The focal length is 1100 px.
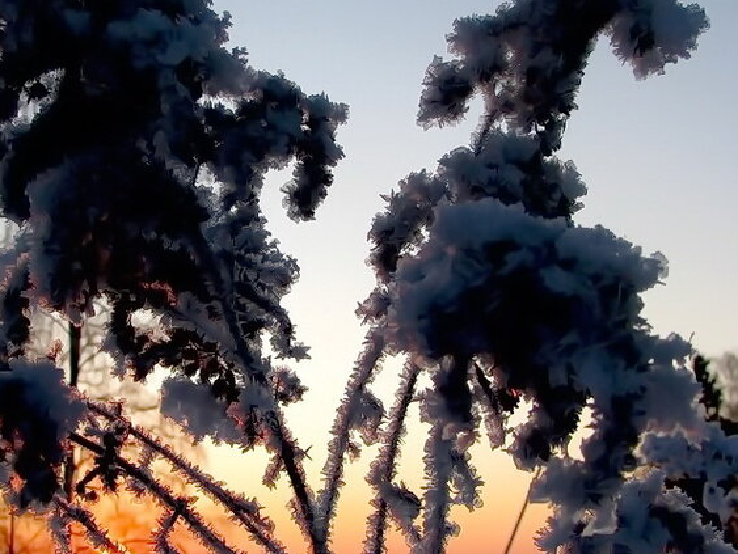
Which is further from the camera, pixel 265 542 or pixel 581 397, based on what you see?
pixel 265 542

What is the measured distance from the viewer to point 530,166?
2.55 meters

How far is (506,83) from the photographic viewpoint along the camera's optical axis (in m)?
2.72

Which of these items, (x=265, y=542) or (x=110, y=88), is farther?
(x=265, y=542)

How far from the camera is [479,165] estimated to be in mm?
2474

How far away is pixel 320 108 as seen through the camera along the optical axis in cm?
255

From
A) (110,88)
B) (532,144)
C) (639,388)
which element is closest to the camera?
(639,388)

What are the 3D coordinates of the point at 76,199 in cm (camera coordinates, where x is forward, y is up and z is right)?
(210, 15, -57)

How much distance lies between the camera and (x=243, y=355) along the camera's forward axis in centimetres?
236

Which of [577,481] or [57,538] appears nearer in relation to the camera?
[577,481]

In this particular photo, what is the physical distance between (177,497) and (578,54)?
1.41 metres

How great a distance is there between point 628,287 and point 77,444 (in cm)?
116

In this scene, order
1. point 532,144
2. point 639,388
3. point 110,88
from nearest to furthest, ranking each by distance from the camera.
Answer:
point 639,388 → point 110,88 → point 532,144

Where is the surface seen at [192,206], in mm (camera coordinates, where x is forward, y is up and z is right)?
(2184, 142, -356)

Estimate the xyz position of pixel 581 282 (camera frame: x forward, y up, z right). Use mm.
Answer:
(1789, -8, 337)

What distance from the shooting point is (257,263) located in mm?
2505

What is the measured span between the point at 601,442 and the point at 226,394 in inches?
37.0

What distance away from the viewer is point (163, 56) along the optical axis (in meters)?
2.10

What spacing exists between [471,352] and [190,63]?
2.80 ft

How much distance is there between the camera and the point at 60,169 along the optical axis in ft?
6.92

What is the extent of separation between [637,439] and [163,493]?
1.18 m

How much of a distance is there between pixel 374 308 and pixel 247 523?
58 centimetres

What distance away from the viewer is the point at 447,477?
8.08 ft
